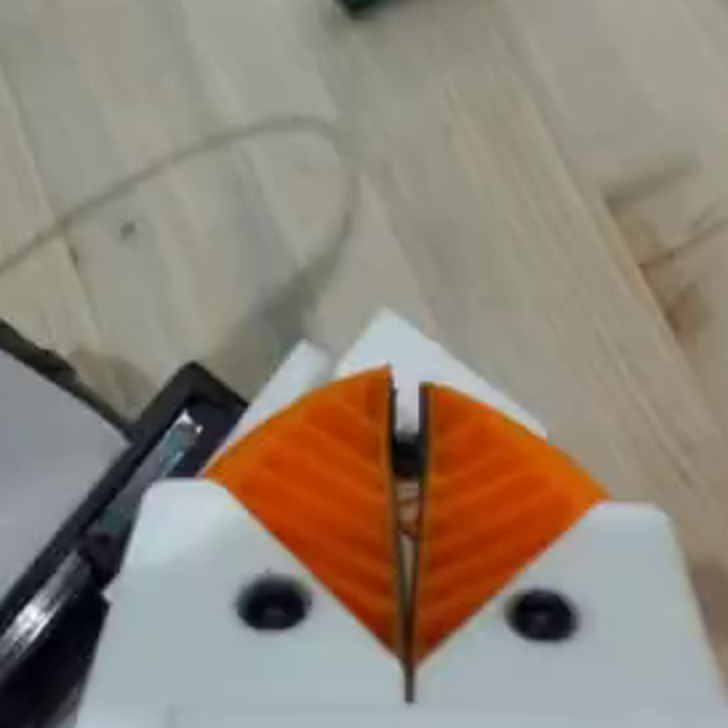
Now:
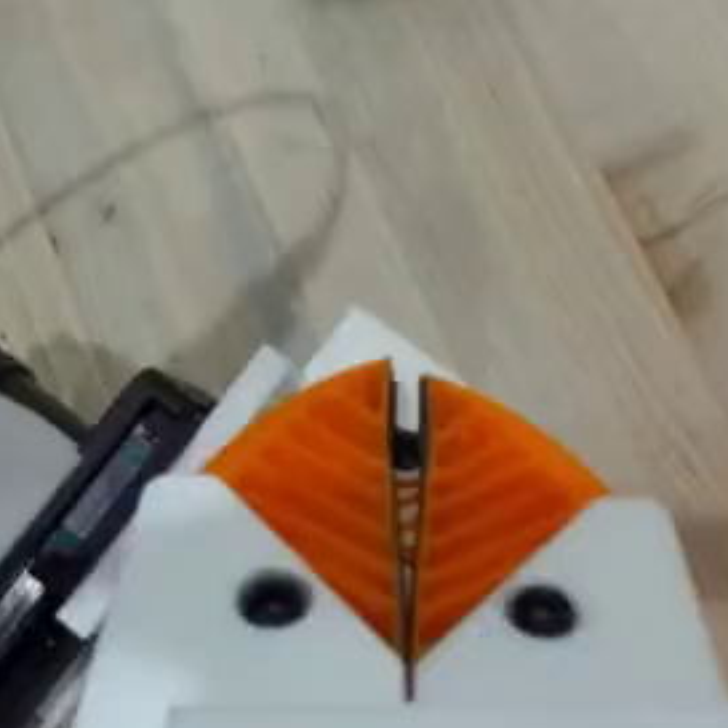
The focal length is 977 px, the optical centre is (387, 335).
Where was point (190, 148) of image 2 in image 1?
[207, 169]
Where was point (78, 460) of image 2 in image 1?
[126, 446]
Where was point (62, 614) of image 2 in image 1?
[107, 592]
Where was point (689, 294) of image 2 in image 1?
[686, 314]
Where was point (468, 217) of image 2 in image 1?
[474, 238]
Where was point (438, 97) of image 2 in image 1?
[447, 124]
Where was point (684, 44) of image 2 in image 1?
[681, 77]
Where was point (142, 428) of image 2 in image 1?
[187, 417]
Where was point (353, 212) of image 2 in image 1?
[364, 232]
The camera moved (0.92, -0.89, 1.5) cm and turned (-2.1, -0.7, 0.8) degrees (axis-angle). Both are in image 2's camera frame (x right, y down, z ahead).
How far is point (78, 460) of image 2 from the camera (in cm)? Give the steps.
Match in image 1: (126, 446)
Lens distortion: small
Corrected for the turn = (126, 446) rotated by (2.1, 0.7, -0.8) degrees = (141, 413)
Shift in x = 141 - 78 = 63 px
Pixels from centre = 141 - 387 = -246 px
Depth = (focal length · move right - pixels from centre · move ahead) / shift = (977 · 0.92 - (-246) · 1.5) / 63 = (898.84 - (-369)) / 63 = 1267.84 / 63 = 20.1 cm
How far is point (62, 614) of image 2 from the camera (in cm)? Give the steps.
Match in image 1: (107, 592)
Lens distortion: small
Corrected for the turn = (107, 592) rotated by (2.1, 0.7, -0.8) degrees = (126, 557)
Shift in x = 126 - 62 = 64 px
Pixels from centre = 126 - 387 = -261 px
Depth = (focal length · move right - pixels from centre · move ahead) / shift = (977 · 0.92 - (-261) · 1.5) / 64 = (898.84 - (-391.5)) / 64 = 1290.34 / 64 = 20.2 cm
